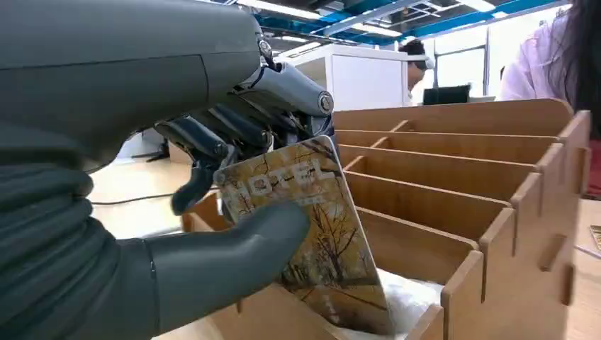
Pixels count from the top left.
How far off is pixel (453,112) from whoever took this picture? Answer: I'd estimate 0.226 m.
